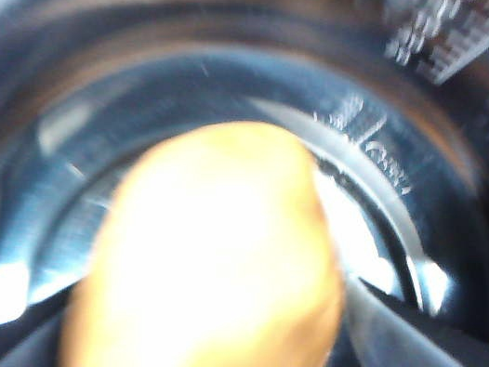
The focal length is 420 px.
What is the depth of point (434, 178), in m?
0.137
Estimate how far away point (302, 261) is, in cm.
8.6
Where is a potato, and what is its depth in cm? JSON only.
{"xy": [202, 278], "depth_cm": 8.2}
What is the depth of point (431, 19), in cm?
10.4
